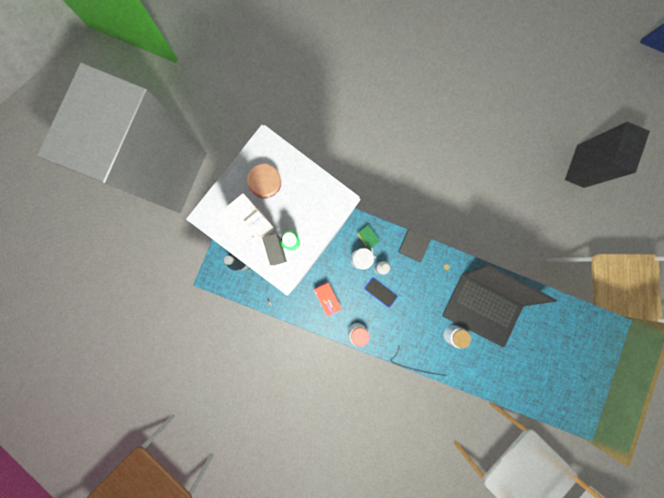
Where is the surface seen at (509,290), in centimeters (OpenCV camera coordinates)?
(76.9, 18.2, 150.3)

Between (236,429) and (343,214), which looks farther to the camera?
(236,429)

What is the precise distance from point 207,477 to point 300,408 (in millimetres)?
780

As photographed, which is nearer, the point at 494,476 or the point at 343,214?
the point at 343,214

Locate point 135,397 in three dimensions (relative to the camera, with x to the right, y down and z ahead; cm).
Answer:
(-135.4, 102.8, 238.8)

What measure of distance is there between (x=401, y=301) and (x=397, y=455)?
152.3 cm

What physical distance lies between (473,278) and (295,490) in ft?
6.483

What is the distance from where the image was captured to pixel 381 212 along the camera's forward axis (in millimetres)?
2543

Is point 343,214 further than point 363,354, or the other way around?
point 363,354

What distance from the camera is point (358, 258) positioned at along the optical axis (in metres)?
1.434

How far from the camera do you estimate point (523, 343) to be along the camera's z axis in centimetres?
158.1

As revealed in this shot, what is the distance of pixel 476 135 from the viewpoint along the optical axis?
8.565 ft

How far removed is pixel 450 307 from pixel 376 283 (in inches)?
13.84

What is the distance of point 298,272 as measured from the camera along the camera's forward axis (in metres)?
0.905

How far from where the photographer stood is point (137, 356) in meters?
2.403

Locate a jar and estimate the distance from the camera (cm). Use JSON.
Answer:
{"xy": [358, 334], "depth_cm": 143.7}

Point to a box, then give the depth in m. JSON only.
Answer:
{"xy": [327, 299], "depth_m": 1.472}

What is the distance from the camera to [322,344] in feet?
8.107

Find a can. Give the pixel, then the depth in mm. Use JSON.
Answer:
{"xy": [264, 181], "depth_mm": 878}

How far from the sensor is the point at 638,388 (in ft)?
4.811
